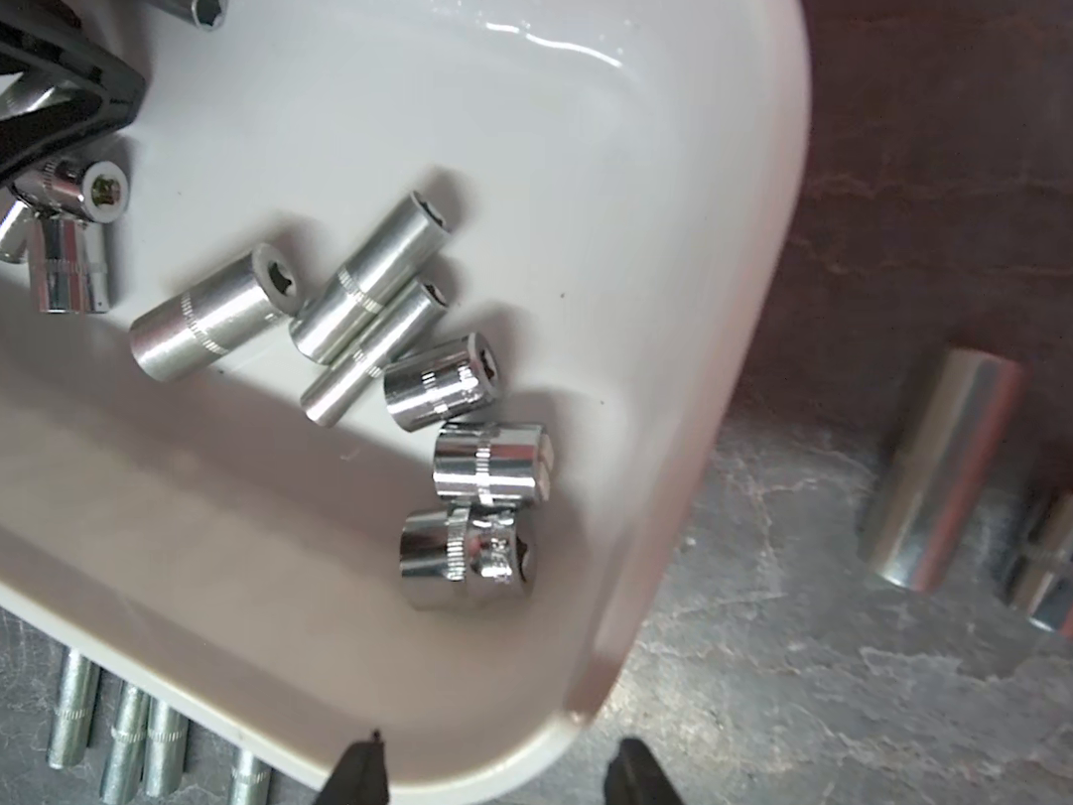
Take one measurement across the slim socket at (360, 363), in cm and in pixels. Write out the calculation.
Physical span ≈ 5.0 cm
Edge pixels: (308, 417), (437, 287)
Span in the image = √((437 - 308)² + (417 - 287)²) = 183 px
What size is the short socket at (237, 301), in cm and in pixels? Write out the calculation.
Physical span ≈ 5.2 cm
Edge pixels: (138, 362), (292, 269)
Span in the image = √((292 - 138)² + (362 - 269)²) = 180 px
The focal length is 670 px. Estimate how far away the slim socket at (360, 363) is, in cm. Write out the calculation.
Depth = focal length × physical span / span in the image = 670 × 5.0 / 183 = 18.3 cm
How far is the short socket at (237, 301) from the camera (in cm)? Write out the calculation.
Depth = focal length × physical span / span in the image = 670 × 5.2 / 180 = 19.4 cm
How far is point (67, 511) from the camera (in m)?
0.181
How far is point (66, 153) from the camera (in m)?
0.197
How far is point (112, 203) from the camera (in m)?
0.200
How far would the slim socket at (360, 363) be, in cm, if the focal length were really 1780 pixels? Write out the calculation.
Depth = focal length × physical span / span in the image = 1780 × 5.0 / 183 = 48.6 cm
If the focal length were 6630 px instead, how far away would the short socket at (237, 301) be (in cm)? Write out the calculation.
Depth = focal length × physical span / span in the image = 6630 × 5.2 / 180 = 191.5 cm
